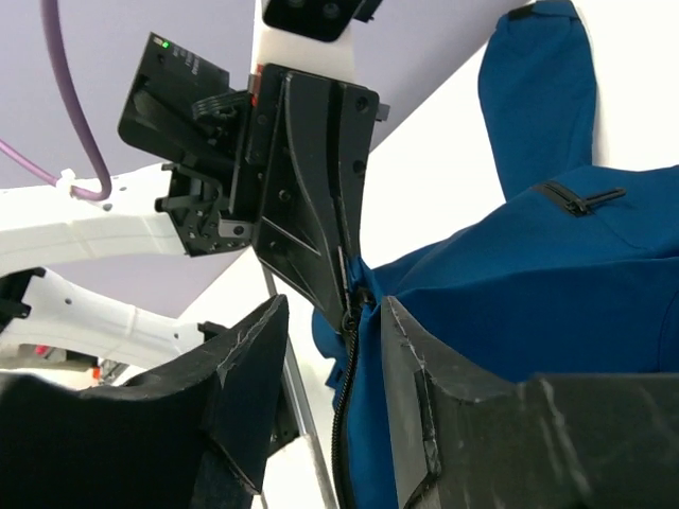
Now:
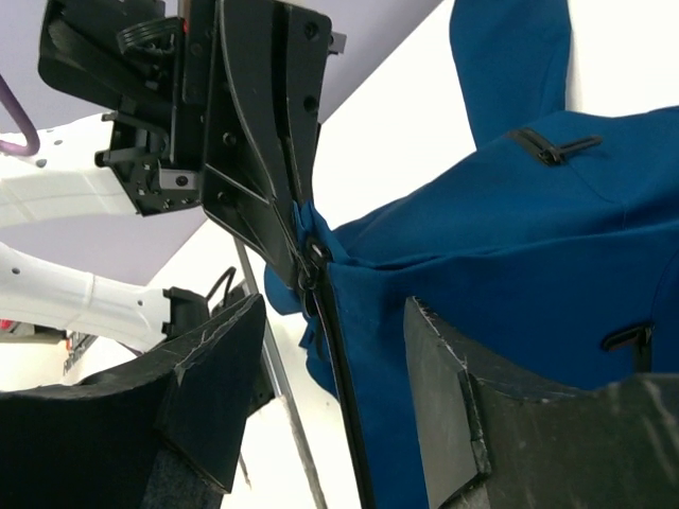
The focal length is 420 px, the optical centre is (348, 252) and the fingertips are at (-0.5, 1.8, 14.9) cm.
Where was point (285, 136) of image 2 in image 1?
[337, 195]
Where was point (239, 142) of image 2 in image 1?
[293, 198]
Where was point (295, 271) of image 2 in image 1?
[338, 316]
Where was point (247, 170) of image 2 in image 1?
[300, 223]
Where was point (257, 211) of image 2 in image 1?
[307, 260]
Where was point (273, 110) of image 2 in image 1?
[327, 173]
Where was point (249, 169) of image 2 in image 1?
[302, 223]
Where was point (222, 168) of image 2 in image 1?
[277, 220]
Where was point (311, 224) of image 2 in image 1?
[360, 275]
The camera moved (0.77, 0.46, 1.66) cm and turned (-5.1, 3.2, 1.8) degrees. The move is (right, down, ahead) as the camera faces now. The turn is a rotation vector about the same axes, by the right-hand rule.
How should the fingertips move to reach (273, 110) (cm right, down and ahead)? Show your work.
Same point in image 1: (327, 173)
Lens distortion: small, but there's too little parallax to triangulate reliably
Depth by eye ≈ 18.1 cm
Right of the camera = (x - centre x) · depth / focal length = (273 - 348) · 18.1 / 420 = -3.2 cm
Down from the camera = (y - centre y) · depth / focal length = (110 - 252) · 18.1 / 420 = -6.1 cm
From the fingertips = (right, down, depth) - fingertips = (-3.2, -6.1, 18.1) - (-0.5, 1.8, 14.9) = (-2.7, -7.9, 3.2) cm
Would the fingertips close on that exact spot? no
